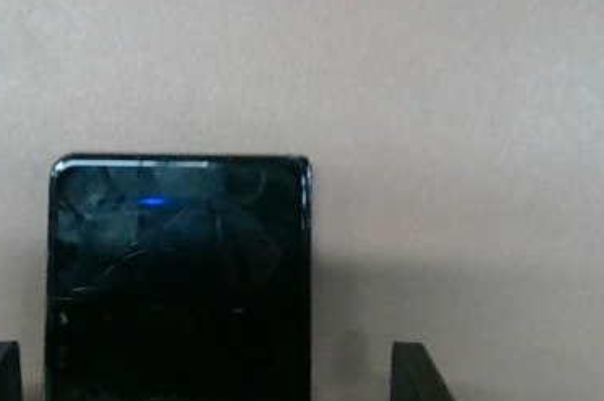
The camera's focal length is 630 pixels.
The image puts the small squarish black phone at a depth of 15.6 centimeters.
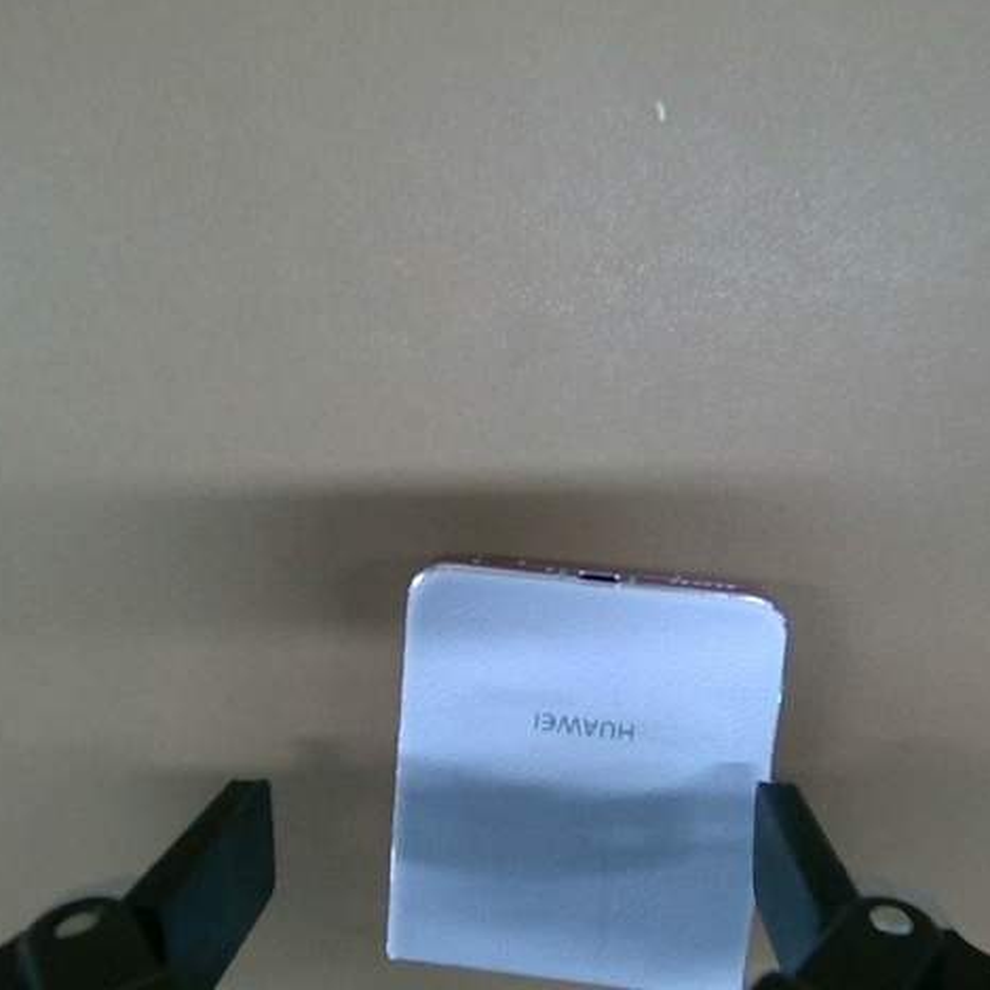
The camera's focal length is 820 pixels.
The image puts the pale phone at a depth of 15.8 centimeters.
